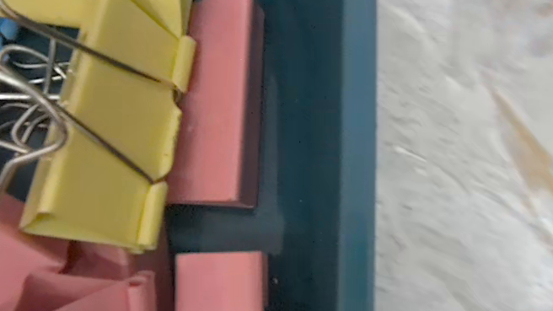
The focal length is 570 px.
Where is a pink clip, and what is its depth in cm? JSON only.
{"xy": [216, 154], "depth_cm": 12.4}
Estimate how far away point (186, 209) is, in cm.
13.3
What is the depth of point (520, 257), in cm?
15.3
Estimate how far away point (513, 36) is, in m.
0.160
